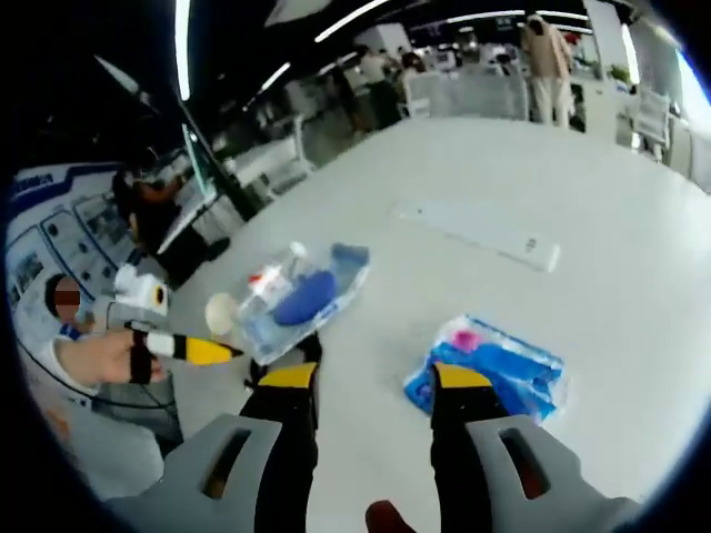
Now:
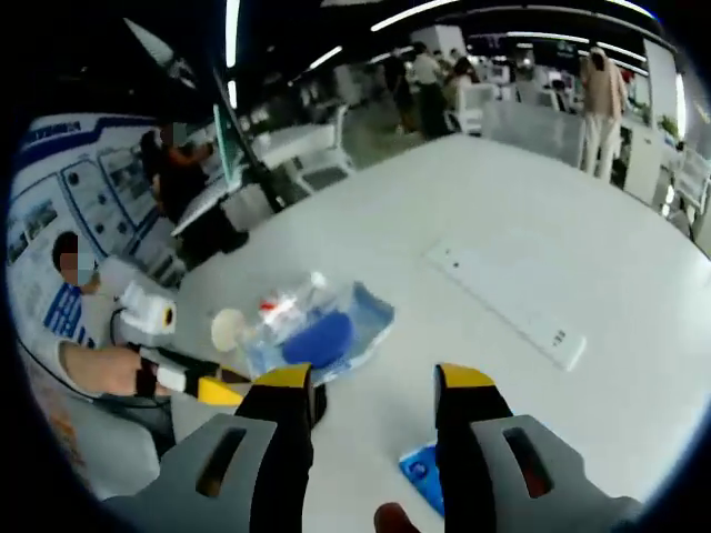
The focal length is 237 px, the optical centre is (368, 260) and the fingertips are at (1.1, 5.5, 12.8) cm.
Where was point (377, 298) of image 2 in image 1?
[354, 247]
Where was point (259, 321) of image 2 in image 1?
[249, 294]
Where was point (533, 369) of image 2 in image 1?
[512, 275]
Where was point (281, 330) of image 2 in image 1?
[271, 299]
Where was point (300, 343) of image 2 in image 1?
[289, 306]
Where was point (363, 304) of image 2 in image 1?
[342, 258]
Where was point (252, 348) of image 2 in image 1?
[246, 320]
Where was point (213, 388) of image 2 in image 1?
[203, 346]
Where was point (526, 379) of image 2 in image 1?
[507, 285]
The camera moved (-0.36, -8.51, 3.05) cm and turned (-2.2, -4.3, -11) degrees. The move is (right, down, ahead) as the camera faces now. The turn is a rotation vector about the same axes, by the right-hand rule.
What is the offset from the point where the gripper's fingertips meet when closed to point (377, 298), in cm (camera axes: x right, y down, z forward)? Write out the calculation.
In image 1: (354, 247)
Lens distortion: small
Corrected for the turn = (354, 247) rotated by (2.2, 4.3, 11) degrees = (375, 237)
Shift in y = 237 - 298 = -61 px
Pixels from centre = 237 - 260 = -23 px
Depth = (focal length * move down - pixels from centre * move ahead) / shift = (237 * (-8.51) - (-23) * 3.05) / (-61) = (-2016.87 - (-70.15)) / (-61) = -1946.72 / (-61) = 31.9 cm
Right of the camera = (x - centre x) * depth / focal length = (377 - 368) * 31.9 / 237 = 1.2 cm
Down from the camera = (y - centre y) * depth / focal length = (298 - 260) * 31.9 / 237 = 5.1 cm
Offset = (right, down, depth) - fingertips = (1.2, 5.1, 31.9) - (1.1, 5.5, 12.8) = (0.1, -0.4, 19.1) cm
Between the fingers? no
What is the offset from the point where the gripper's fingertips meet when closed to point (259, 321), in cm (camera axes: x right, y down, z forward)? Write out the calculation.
In image 1: (249, 294)
Lens distortion: too large to triangulate
Depth by eye ≈ 31.3 cm
Right of the camera ≈ -16.0 cm
Down from the camera ≈ 9.0 cm
Offset = (right, down, depth) - fingertips = (-16.0, 9.0, 31.3) - (1.1, 5.5, 12.8) = (-17.1, 3.5, 18.5) cm
Between the fingers? no
